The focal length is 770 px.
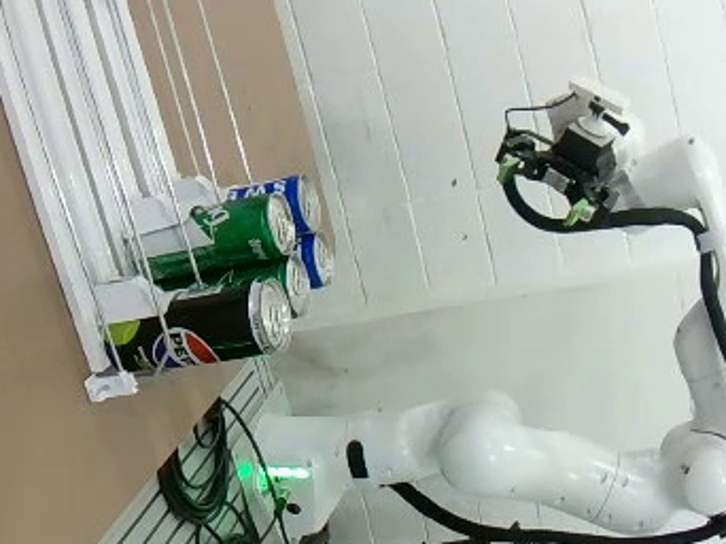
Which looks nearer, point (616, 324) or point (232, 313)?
point (232, 313)

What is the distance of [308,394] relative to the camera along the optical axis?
2.298 m

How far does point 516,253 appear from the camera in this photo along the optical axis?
6.655 ft

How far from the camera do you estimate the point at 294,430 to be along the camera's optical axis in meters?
1.112

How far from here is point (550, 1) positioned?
1855 mm

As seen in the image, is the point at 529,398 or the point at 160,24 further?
the point at 529,398

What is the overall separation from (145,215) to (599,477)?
0.665 meters

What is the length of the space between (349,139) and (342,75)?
17.5cm

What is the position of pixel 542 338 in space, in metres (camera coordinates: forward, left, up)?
(2.057, -0.491, -0.175)

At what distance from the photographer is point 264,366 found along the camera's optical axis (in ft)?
4.030

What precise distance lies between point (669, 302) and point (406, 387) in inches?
30.92

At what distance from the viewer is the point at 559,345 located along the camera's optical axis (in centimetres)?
204.8

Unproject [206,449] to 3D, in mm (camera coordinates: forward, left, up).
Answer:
(986, 206, -234)

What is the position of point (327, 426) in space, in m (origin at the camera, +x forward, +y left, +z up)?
(1.106, 0.050, -0.224)

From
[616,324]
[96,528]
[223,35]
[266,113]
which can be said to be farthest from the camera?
[616,324]

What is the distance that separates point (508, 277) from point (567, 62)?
23.21 inches

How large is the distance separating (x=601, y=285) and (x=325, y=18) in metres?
1.016

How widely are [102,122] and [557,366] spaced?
65.98 inches

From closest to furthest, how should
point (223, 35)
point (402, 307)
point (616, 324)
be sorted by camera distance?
1. point (223, 35)
2. point (616, 324)
3. point (402, 307)

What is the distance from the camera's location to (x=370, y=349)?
2204mm

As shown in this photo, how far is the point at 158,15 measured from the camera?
75.0 centimetres

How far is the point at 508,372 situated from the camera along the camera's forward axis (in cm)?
210.7
